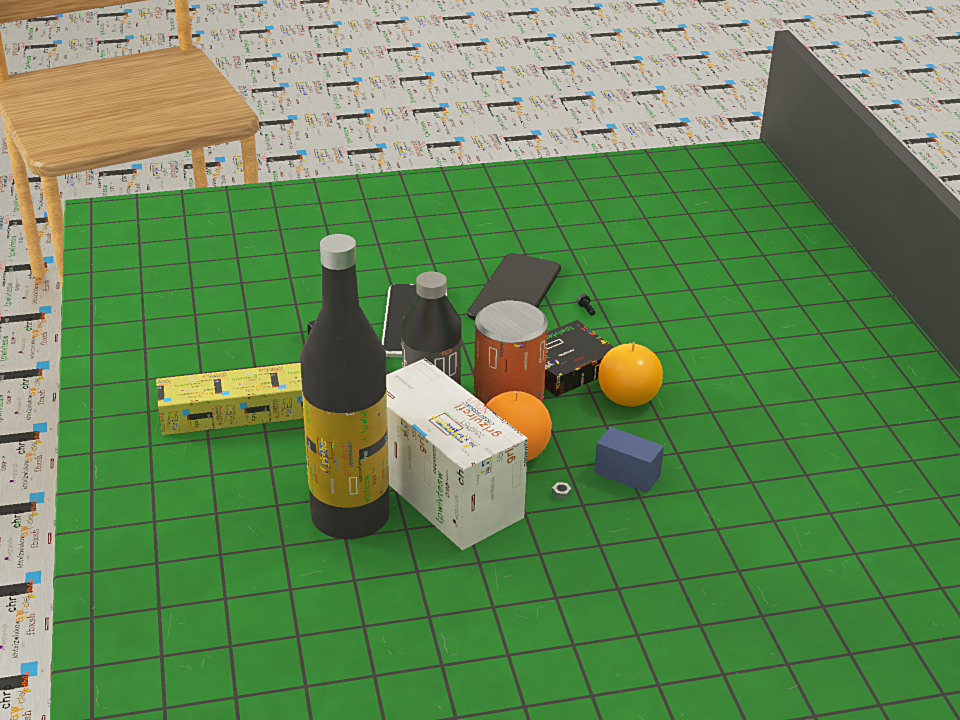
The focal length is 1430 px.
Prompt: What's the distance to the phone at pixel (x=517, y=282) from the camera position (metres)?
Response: 1.70 meters

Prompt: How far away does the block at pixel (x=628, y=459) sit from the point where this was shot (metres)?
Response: 1.40 meters

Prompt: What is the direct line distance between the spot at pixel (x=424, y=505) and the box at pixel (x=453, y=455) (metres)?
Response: 0.09 meters

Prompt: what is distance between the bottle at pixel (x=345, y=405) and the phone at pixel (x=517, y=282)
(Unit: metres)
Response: 0.49 meters

